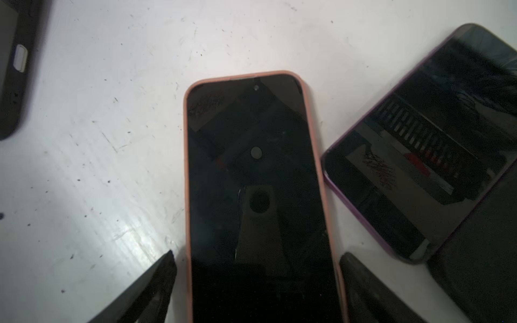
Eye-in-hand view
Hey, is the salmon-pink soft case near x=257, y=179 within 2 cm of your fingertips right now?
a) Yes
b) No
b) No
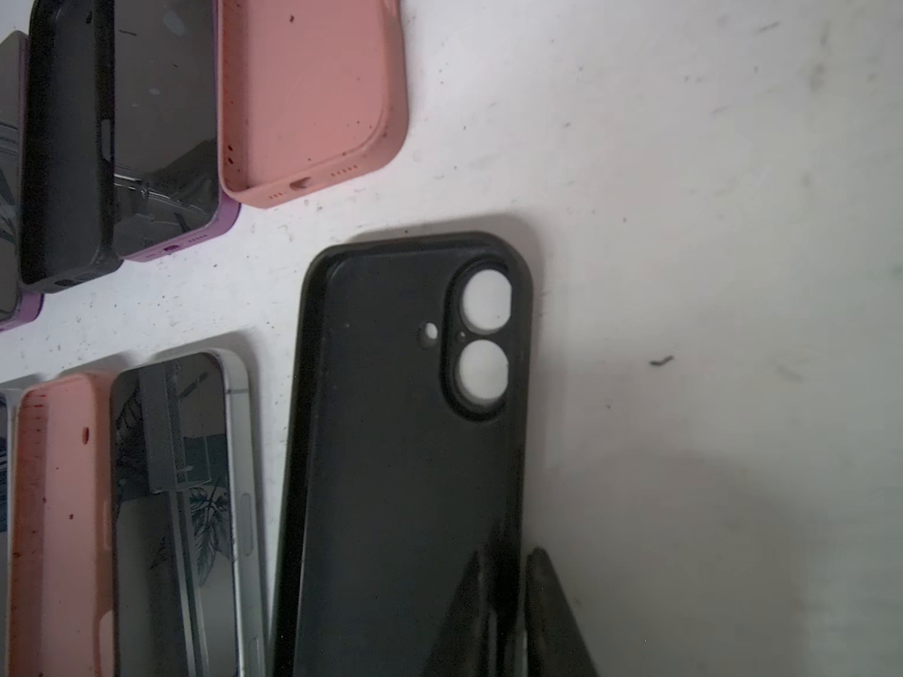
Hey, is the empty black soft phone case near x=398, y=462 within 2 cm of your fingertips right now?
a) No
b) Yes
a) No
